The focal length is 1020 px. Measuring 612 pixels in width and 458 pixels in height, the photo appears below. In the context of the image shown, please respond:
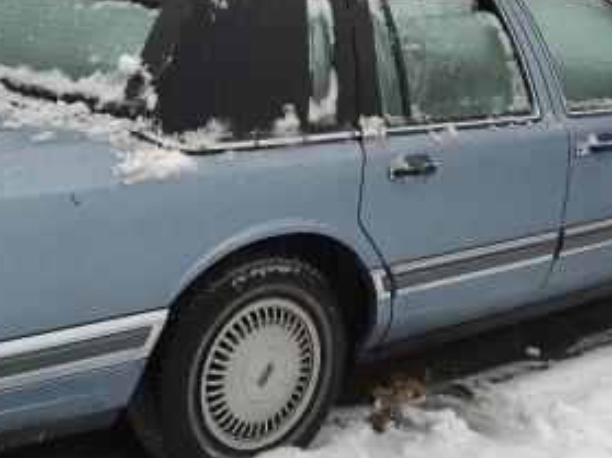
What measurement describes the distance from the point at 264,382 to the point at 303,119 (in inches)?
31.9

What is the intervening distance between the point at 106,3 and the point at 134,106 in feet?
1.69

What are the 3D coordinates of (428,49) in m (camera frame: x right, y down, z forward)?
(0.41, -0.61, 3.45)

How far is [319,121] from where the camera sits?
3.10 metres

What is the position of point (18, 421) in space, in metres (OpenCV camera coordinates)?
(-0.74, 0.50, 2.64)

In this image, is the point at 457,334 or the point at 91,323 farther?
the point at 457,334

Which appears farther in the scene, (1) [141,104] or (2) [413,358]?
(2) [413,358]

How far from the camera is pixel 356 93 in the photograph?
125 inches

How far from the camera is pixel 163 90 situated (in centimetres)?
285

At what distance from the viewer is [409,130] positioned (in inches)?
130

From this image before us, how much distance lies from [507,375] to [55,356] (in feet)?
6.59

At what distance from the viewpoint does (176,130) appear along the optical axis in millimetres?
2844

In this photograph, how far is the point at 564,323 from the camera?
4640mm

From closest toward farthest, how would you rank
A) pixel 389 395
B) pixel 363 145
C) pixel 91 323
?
1. pixel 91 323
2. pixel 363 145
3. pixel 389 395

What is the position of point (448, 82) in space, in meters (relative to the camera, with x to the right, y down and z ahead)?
(0.48, -0.50, 3.48)

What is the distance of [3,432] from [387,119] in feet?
4.90

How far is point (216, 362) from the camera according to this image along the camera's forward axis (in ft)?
9.91

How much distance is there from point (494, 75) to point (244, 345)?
136cm

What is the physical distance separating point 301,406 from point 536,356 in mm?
1361

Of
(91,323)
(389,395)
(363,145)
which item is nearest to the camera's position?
(91,323)

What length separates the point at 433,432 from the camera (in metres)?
3.47

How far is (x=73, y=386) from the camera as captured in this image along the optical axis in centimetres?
269
